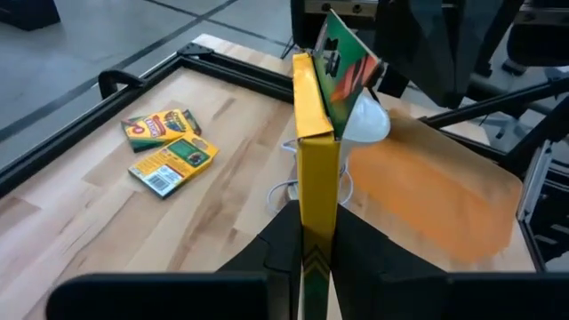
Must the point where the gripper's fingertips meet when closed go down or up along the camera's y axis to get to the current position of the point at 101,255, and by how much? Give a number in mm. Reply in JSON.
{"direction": "down", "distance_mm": 88}

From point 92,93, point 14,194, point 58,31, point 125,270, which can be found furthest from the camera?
point 58,31

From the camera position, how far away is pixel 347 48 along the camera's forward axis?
8.2cm

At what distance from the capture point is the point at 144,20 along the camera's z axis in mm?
2533

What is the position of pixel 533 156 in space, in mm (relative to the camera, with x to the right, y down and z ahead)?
(449, -12, 518)

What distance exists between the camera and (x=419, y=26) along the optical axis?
0.151 metres

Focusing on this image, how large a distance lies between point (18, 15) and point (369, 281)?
2.932 meters

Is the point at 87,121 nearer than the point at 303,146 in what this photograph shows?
No

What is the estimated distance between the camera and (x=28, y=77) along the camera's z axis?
5.721 feet

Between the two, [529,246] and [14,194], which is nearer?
[14,194]

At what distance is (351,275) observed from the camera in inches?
2.90

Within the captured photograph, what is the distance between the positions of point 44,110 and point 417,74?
2.019 meters

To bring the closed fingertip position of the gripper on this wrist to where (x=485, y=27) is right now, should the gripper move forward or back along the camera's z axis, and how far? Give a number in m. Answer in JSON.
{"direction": "forward", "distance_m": 0.034}

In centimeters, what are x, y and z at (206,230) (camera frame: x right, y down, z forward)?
(-10.5, 8.9, 37.5)

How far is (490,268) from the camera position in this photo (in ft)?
1.381

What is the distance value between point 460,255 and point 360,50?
459 mm

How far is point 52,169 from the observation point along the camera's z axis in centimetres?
39.1

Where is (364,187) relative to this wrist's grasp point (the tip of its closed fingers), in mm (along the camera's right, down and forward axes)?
(121, 22, 376)

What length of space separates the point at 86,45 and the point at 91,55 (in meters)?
0.154

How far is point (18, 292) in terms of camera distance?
0.288 meters

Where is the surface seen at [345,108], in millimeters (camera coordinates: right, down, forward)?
(15, -14, 73)

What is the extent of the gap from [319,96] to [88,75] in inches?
89.48

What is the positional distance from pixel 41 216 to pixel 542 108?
3.266 feet

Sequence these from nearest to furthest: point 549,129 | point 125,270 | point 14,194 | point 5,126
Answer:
point 125,270 < point 14,194 < point 549,129 < point 5,126

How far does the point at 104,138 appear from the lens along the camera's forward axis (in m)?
0.447

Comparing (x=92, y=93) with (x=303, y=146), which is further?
(x=92, y=93)

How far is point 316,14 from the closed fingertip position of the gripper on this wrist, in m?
0.150
